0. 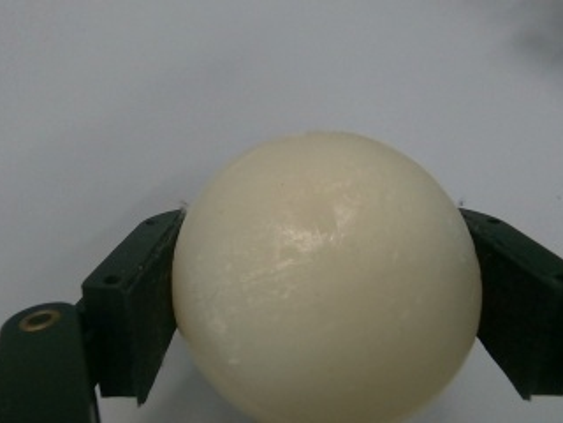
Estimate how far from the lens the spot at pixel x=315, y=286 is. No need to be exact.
I'd say 7 centimetres.

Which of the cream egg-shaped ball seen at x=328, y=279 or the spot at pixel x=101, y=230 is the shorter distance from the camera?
Going with the cream egg-shaped ball seen at x=328, y=279.

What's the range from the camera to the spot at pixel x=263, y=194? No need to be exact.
It's roughly 8 centimetres from the lens.

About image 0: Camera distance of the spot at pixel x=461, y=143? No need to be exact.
Approximately 16 centimetres.

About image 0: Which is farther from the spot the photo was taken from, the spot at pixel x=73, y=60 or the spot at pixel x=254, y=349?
The spot at pixel x=73, y=60 lies farther out.

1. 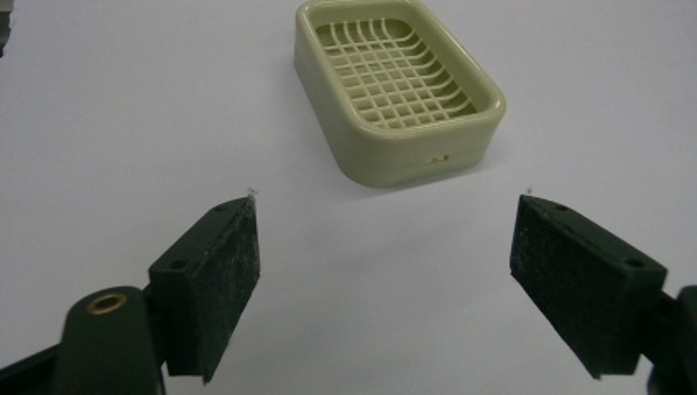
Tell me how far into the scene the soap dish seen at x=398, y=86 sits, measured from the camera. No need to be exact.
About 20 centimetres.

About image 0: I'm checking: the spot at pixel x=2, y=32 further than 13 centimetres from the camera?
yes

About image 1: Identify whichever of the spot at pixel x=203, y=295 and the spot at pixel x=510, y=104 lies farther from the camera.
It's the spot at pixel x=510, y=104.

